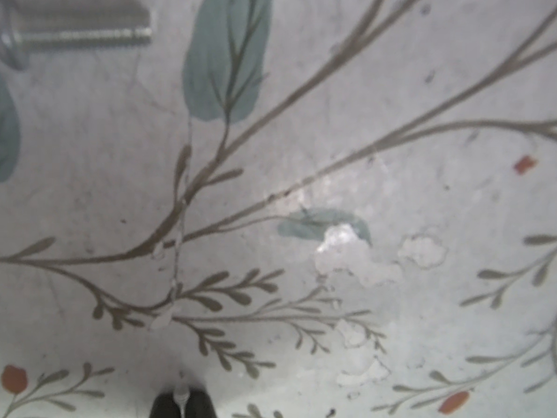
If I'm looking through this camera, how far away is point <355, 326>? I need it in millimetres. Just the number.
88

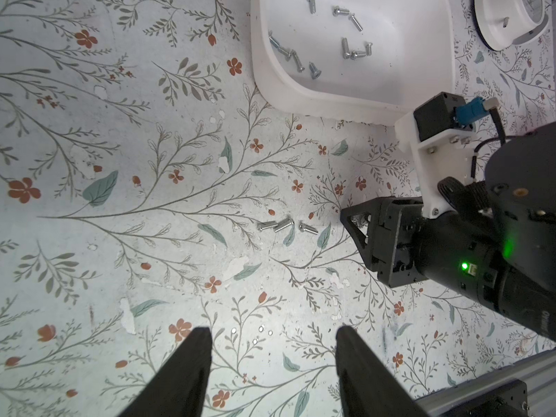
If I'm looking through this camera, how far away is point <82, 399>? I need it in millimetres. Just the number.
186

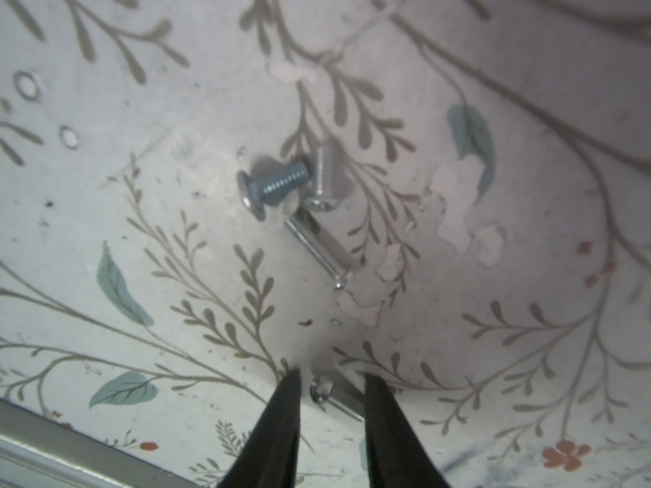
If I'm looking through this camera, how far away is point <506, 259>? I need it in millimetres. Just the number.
75

